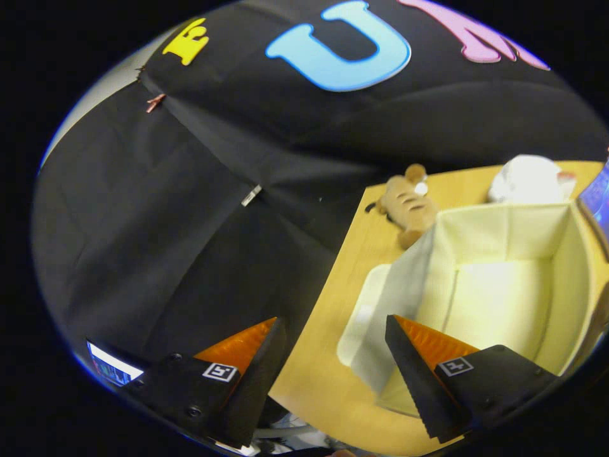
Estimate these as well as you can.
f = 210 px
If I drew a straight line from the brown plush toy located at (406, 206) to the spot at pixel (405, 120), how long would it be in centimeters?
27.0 cm
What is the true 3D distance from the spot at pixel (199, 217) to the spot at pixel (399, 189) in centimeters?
68.9 cm
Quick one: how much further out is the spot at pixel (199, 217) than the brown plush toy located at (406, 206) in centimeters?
30.4 cm
